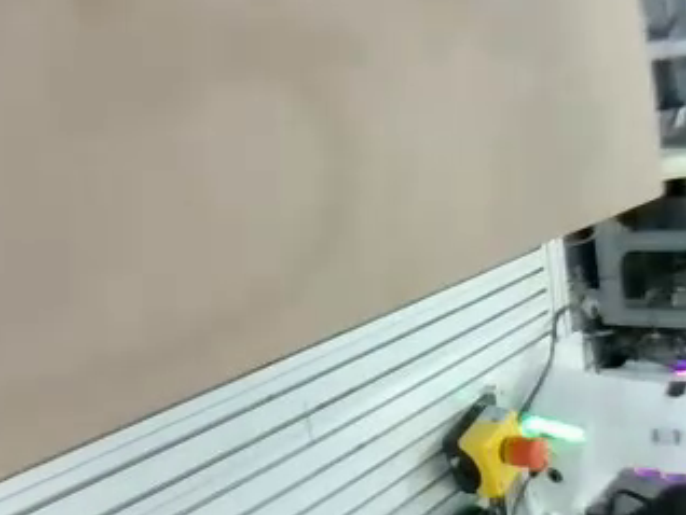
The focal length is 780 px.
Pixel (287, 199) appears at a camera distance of 50.9 centimetres.
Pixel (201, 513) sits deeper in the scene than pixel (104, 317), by 21.5 centimetres.
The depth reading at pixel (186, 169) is 44.9 centimetres.
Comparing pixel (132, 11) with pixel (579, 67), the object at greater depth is pixel (579, 67).
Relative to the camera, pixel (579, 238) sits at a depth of 286.6 centimetres.
